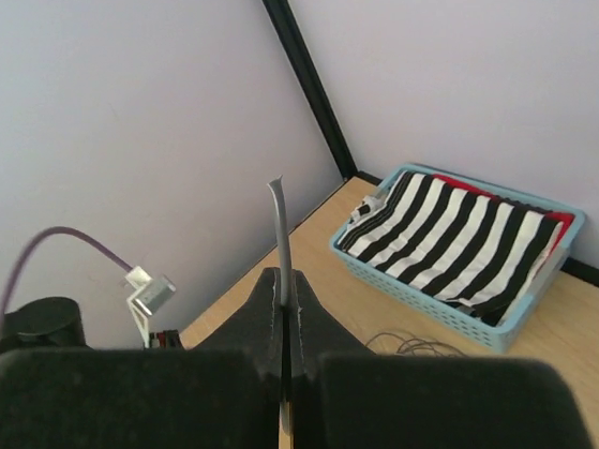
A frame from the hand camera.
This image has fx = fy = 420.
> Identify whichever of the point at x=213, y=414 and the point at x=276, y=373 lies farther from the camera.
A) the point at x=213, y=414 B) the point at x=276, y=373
B) the point at x=276, y=373
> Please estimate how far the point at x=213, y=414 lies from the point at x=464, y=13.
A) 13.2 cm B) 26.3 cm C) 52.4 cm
C) 52.4 cm
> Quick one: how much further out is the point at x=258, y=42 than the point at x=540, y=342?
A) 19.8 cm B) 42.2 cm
A) 19.8 cm
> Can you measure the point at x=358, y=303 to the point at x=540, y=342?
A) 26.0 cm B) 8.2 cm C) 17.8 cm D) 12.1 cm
A) 26.0 cm
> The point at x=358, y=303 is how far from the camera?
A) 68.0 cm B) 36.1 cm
A) 68.0 cm
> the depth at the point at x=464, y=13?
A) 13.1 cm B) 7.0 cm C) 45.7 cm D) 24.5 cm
C) 45.7 cm
